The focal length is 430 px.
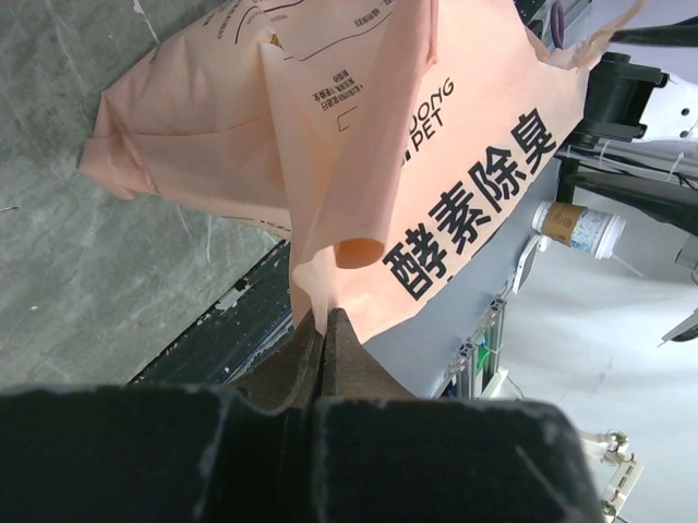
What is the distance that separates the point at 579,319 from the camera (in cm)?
124.4

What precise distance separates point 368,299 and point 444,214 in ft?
0.152

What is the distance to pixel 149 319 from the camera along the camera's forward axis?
0.263 m

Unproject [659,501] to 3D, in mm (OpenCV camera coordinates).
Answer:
(1175, 896, 1594)

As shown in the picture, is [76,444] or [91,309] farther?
[91,309]

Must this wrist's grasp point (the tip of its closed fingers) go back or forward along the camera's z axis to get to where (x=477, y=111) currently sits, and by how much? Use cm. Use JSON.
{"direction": "forward", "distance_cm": 2.2}

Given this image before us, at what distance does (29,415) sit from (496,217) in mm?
172

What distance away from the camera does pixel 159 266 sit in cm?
25.4

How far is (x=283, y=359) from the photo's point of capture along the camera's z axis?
96 mm

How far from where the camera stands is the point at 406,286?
162 mm

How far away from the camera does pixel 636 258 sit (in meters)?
0.988

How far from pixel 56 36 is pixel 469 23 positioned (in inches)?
6.66

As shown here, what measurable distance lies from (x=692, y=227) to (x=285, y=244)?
0.246 m

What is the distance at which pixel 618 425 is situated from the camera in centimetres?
145.2

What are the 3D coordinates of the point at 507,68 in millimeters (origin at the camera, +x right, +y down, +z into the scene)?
(67, -82, 176)

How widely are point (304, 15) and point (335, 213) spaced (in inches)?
3.83

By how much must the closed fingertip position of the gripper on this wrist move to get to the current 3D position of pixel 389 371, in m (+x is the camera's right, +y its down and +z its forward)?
(0.063, 0.127, 0.431)

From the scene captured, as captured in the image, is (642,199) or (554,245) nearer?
(642,199)

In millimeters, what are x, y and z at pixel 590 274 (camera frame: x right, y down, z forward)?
(632, 25, 1103)

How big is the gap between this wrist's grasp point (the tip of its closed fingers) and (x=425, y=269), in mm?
42

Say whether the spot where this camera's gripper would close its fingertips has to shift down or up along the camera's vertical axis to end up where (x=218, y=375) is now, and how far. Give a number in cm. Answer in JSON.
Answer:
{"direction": "down", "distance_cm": 6.7}

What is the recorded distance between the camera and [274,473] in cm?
5.7

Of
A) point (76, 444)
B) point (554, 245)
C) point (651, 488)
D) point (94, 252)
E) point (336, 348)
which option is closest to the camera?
point (76, 444)

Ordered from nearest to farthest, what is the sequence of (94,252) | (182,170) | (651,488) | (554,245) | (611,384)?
(182,170), (94,252), (554,245), (611,384), (651,488)

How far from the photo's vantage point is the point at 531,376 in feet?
5.113

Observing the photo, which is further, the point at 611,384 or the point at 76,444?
the point at 611,384

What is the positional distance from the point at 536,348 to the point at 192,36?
1.496 metres
